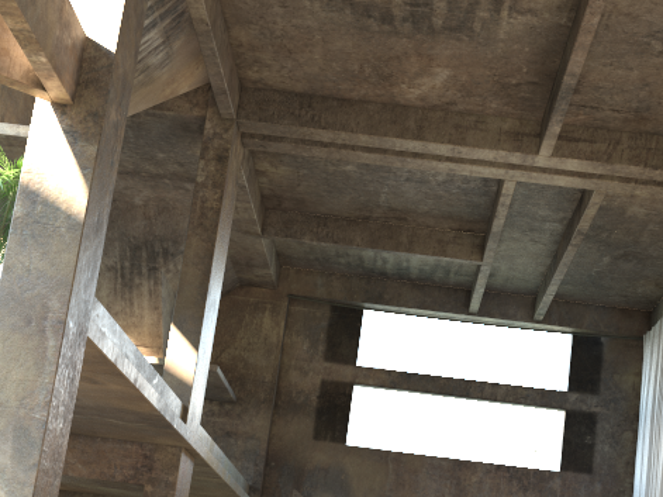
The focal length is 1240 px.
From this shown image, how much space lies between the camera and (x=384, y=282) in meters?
27.4

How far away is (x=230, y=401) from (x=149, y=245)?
4.74 m

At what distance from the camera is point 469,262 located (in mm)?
23742

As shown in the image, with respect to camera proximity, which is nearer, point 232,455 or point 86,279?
point 86,279

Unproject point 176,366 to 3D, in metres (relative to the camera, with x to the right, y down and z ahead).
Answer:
(-2.20, 1.69, 17.63)

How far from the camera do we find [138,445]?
56.7 feet

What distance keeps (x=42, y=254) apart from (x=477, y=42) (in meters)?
7.97

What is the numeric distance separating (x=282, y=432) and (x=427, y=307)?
4210 mm

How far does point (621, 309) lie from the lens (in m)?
27.1

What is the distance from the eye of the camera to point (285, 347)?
27.4 m

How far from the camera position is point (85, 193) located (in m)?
10.6

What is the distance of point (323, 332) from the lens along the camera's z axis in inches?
1081

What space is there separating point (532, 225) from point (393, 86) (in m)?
5.83

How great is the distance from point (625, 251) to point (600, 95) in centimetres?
667

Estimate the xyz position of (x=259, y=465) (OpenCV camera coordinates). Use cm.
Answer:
(-154, 465, 2628)

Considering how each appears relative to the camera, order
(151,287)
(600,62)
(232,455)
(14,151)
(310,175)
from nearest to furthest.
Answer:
(14,151), (600,62), (310,175), (151,287), (232,455)

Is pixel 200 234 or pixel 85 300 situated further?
pixel 200 234

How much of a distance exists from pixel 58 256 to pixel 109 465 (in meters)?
7.41

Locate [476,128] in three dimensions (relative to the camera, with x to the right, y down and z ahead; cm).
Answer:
(217, -177, 1860)

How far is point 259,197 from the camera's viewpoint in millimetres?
23132

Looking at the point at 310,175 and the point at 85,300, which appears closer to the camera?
the point at 85,300

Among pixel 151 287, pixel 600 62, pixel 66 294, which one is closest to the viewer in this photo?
pixel 66 294

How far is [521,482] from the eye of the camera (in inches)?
1035
